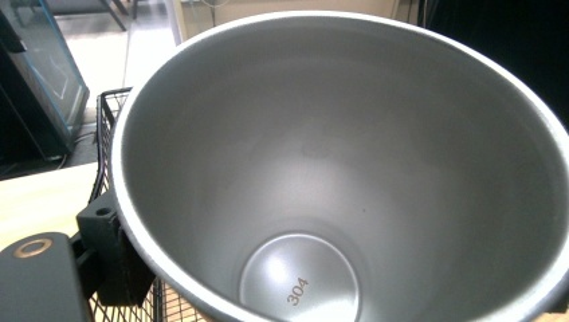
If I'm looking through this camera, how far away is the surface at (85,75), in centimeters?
That's 176.5 centimeters.
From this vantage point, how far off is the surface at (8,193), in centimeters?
I'd say 36.7 centimeters.
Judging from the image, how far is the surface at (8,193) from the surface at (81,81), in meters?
It's about 1.566 meters.
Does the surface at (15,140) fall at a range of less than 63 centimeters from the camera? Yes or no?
No.
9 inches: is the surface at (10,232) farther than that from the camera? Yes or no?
Yes.
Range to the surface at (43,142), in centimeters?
I'd say 119.6 centimeters.
